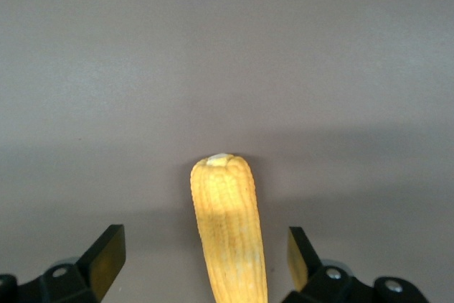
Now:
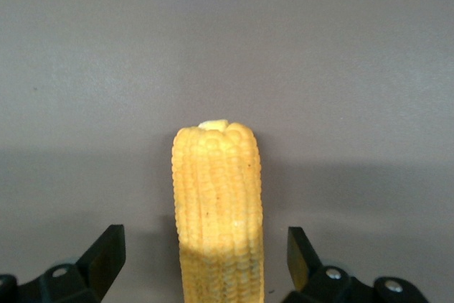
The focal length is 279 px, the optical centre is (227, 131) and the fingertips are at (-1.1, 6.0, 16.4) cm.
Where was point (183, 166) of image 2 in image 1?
[200, 194]
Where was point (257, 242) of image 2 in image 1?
[257, 239]
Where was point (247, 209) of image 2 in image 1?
[247, 218]
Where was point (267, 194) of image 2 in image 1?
[262, 202]
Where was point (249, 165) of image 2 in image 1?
[246, 188]
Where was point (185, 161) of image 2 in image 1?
[201, 190]
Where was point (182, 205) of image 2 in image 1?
[202, 219]
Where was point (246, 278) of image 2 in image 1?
[251, 264]
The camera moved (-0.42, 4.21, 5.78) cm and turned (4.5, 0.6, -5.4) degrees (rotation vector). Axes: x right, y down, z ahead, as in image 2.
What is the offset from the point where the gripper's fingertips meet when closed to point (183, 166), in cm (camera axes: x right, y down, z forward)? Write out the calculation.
Match in image 1: (200, 194)
Lens distortion: small
Corrected for the turn = (200, 194) rotated by (-4.5, -0.6, 5.4) degrees = (189, 214)
Disparity in y = 214 − 166 = 48 px
Pixels from centre = 214 − 131 = 83 px
Depth = (focal length × move down − pixels from centre × move ahead) / disparity = (279 × 4.21 − 83 × 5.78) / 48 = (1174.59 − 479.74) / 48 = 694.85 / 48 = 14.5 cm
Right of the camera = (x − centre x) × depth / focal length = (183 − 227) × 14.5 / 279 = -2.3 cm
Down from the camera = (y − centre y) × depth / focal length = (166 − 131) × 14.5 / 279 = 1.8 cm
From the fingertips = (right, down, depth) − fingertips = (-2.3, 1.8, 14.5) − (-1.1, 6.0, 16.4) = (-1.2, -4.2, -1.9) cm
Would the fingertips close on that exact spot? no
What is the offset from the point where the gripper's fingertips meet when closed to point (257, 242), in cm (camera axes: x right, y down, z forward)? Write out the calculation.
Match in image 1: (257, 239)
Lens distortion: small
Corrected for the turn = (257, 239) rotated by (-4.5, -0.6, 5.4) degrees = (243, 267)
Disparity in y = 267 − 242 = 25 px
Pixels from centre = 267 − 131 = 136 px
Depth = (focal length × move down − pixels from centre × move ahead) / disparity = (279 × 4.21 − 136 × 5.78) / 25 = (1174.59 − 786.08) / 25 = 388.51 / 25 = 15.5 cm
Right of the camera = (x − centre x) × depth / focal length = (257 − 227) × 15.5 / 279 = 1.7 cm
Down from the camera = (y − centre y) × depth / focal length = (242 − 131) × 15.5 / 279 = 6.2 cm
From the fingertips = (right, down, depth) − fingertips = (1.7, 6.2, 15.5) − (-1.1, 6.0, 16.4) = (2.8, 0.2, -0.9) cm
Would the fingertips close on that exact spot? maybe
